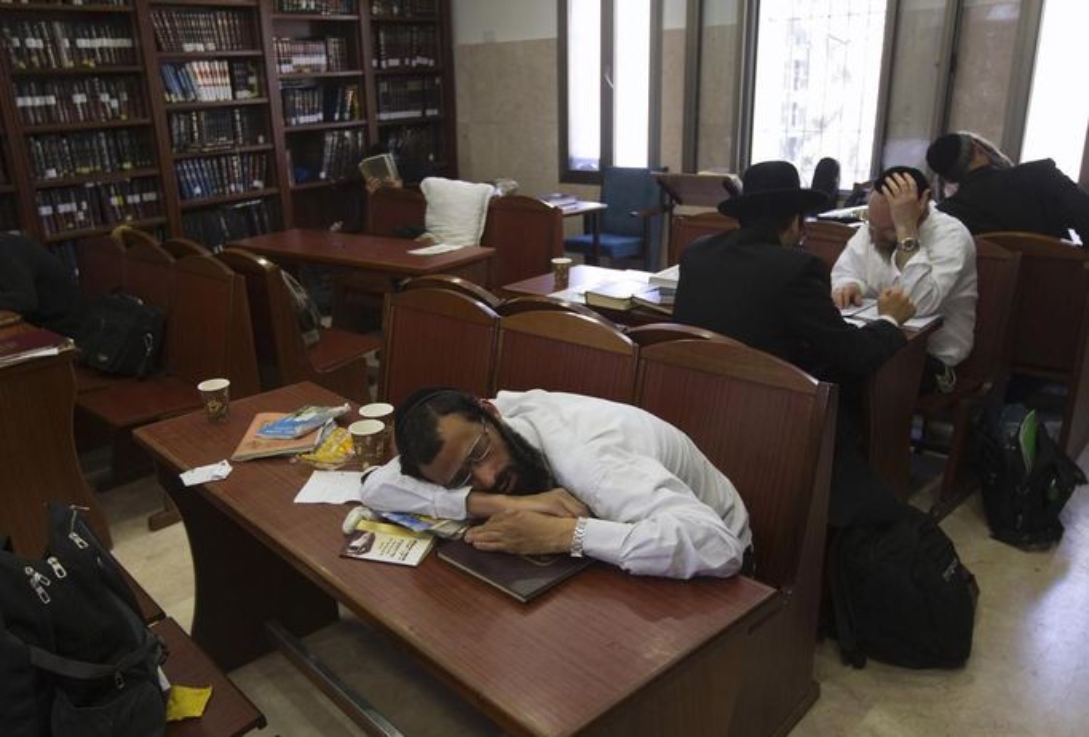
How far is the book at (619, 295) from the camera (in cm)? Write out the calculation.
Edges: (584, 292), (642, 292)
True size ~ 19.4 cm
Apparent size = 642 - 584 = 58 px
Focal length ~ 840 px
Depth = focal length * true size / apparent size = 840 * 19.4 / 58 = 281.0 cm
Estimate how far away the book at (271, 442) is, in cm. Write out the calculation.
Edges: (241, 439), (329, 427)
True size ~ 18.5 cm
Apparent size = sqrt((329 - 241)**2 + (439 - 427)**2) = 89 px
Depth = focal length * true size / apparent size = 840 * 18.5 / 89 = 174.6 cm
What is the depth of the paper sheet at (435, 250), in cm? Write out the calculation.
Edges: (410, 254), (463, 245)
True size ~ 24.9 cm
Apparent size = sqrt((463 - 410)**2 + (254 - 245)**2) = 54 px
Depth = focal length * true size / apparent size = 840 * 24.9 / 54 = 387.3 cm
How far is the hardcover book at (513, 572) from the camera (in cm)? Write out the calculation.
Edges: (436, 548), (586, 568)
True size ~ 22.8 cm
Apparent size = sqrt((586 - 436)**2 + (568 - 548)**2) = 151 px
Depth = focal length * true size / apparent size = 840 * 22.8 / 151 = 126.8 cm
